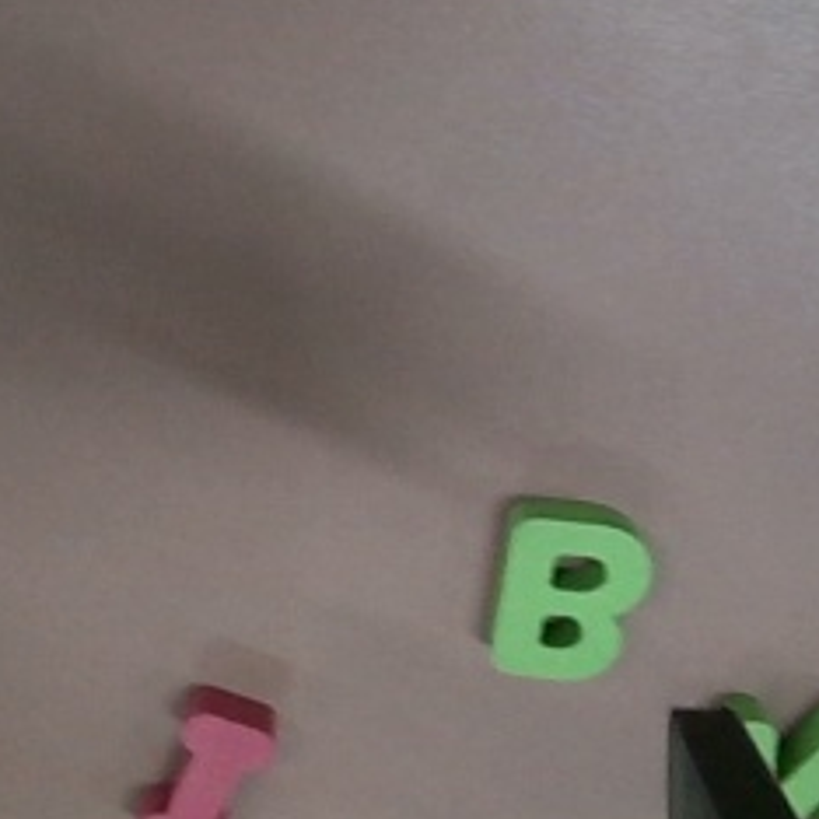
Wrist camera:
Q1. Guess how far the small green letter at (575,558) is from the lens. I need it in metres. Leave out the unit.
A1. 0.239

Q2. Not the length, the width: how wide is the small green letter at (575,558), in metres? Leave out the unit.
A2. 0.024

